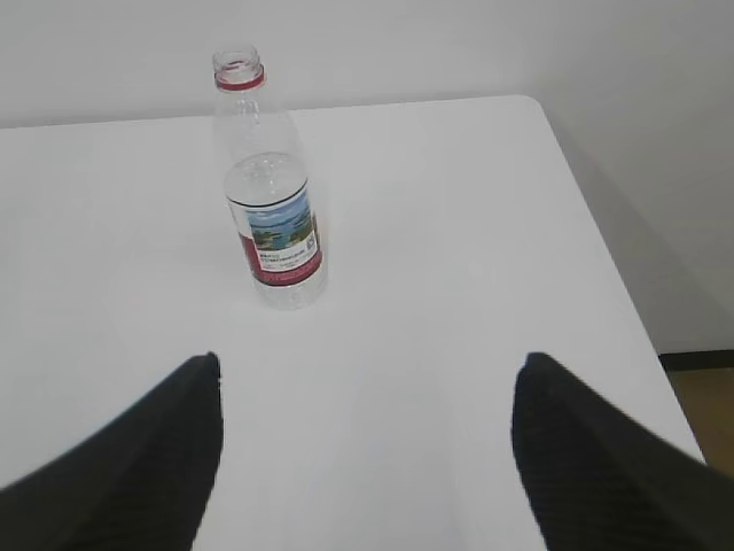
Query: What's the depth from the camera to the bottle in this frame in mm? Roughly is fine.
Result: 393 mm
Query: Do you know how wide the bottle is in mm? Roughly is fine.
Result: 59 mm
